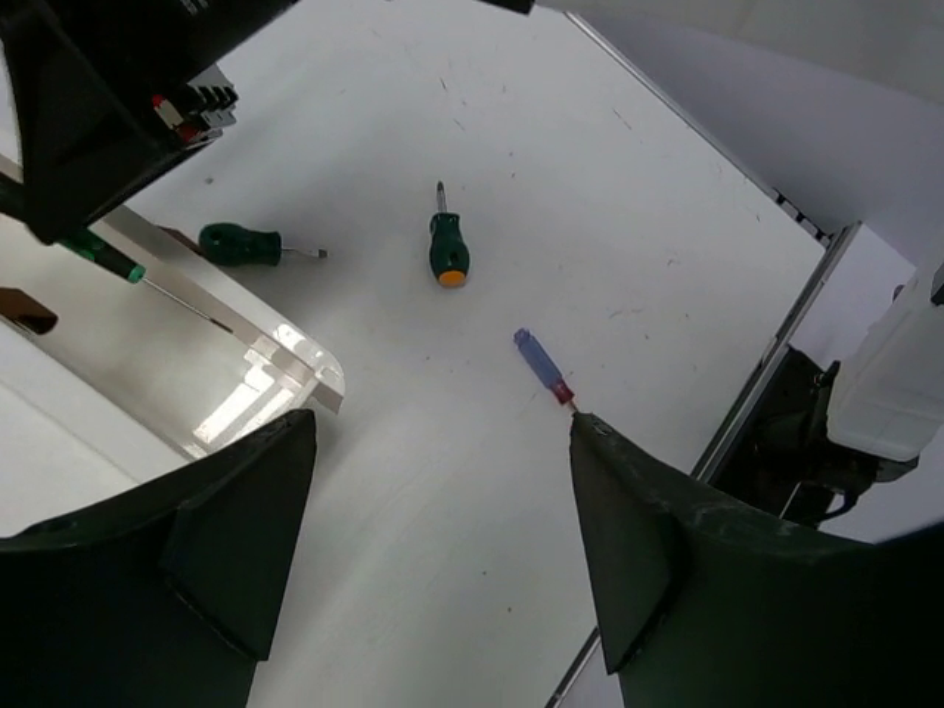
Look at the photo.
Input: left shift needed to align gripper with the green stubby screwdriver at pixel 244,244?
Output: Yes.
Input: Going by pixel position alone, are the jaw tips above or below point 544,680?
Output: The jaw tips appear above point 544,680 in the photo.
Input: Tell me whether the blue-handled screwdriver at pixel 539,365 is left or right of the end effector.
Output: Pretty sure it's right.
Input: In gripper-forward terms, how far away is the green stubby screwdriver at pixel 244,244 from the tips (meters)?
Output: About 0.268 m.
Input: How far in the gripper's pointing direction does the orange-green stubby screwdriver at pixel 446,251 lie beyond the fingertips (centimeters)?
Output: About 29.0 cm along the axis.
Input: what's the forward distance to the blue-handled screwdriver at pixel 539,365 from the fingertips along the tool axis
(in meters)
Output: Still 0.233 m.
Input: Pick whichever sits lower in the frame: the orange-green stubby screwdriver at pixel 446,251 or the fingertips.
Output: In the frame, the fingertips appear lower than the orange-green stubby screwdriver at pixel 446,251.
